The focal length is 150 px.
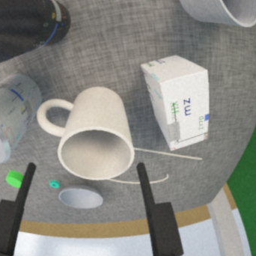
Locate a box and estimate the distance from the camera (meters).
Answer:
(179, 99), 0.139 meters

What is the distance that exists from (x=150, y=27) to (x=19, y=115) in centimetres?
18.6

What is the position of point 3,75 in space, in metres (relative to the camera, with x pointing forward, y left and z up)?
(0.156, 0.176, 0.085)

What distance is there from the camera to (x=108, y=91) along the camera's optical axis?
7.71 inches

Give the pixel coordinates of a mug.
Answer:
(92, 144)

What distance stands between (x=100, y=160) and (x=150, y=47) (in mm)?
162

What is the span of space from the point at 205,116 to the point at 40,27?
0.565ft

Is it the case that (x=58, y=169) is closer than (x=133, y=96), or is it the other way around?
(x=133, y=96)

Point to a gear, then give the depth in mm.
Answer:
[54, 183], 307 mm

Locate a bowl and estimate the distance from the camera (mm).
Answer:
(81,197), 358 mm

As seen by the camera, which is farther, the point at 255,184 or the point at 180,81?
the point at 255,184

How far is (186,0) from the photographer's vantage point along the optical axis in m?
0.127

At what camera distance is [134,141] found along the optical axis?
0.265 m

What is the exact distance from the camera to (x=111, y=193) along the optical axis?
366 mm

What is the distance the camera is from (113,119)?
141 mm

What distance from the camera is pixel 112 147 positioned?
0.202 m

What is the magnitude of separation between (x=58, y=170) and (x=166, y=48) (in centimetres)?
30.4

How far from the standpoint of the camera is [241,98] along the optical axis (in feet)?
0.773

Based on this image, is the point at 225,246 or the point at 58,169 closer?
the point at 58,169

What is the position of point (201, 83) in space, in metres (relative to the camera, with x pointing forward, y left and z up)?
(0.132, -0.073, 0.044)

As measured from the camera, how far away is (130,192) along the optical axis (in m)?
0.370
